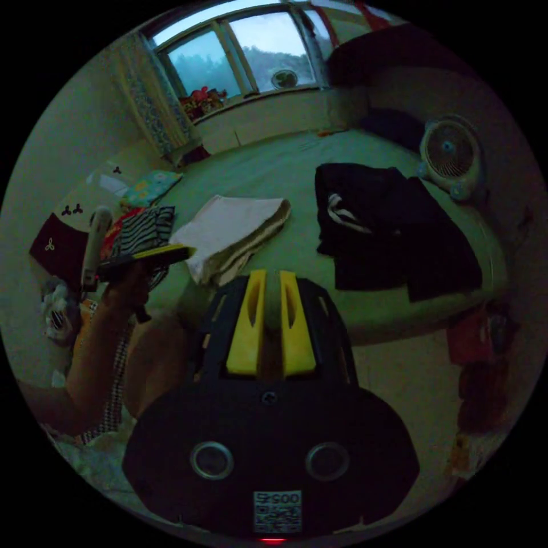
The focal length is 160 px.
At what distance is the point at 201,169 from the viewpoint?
105.3 centimetres

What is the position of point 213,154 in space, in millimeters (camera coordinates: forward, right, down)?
(1318, -650, -1296)

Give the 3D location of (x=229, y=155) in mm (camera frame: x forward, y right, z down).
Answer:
(1078, -387, -1019)

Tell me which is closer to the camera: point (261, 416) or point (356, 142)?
point (261, 416)

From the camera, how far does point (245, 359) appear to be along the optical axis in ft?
0.207

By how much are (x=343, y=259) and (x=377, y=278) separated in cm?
7.3

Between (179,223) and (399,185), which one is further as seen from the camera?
(179,223)

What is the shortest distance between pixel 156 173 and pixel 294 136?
3.955 ft

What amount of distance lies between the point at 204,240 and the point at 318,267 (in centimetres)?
34.5

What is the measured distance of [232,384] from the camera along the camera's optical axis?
4.9cm

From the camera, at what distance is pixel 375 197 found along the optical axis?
0.849 feet

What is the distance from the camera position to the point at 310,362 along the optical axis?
6.3 cm

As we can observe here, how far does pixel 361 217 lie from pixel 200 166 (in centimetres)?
148.4

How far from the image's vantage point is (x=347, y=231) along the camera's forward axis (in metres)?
0.285

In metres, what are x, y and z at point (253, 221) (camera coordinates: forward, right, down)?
(0.423, -0.060, -0.156)

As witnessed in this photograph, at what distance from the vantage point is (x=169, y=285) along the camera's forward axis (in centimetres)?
41.5

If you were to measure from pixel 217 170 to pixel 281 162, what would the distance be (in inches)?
19.66

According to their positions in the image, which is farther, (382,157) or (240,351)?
(382,157)

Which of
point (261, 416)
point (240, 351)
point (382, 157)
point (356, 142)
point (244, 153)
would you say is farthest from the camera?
point (244, 153)

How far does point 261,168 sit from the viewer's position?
2.174 ft

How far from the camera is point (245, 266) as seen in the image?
1.130 ft

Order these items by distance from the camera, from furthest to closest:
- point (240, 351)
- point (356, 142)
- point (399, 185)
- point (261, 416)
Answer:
point (356, 142) > point (399, 185) > point (240, 351) > point (261, 416)

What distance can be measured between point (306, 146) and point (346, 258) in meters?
0.870
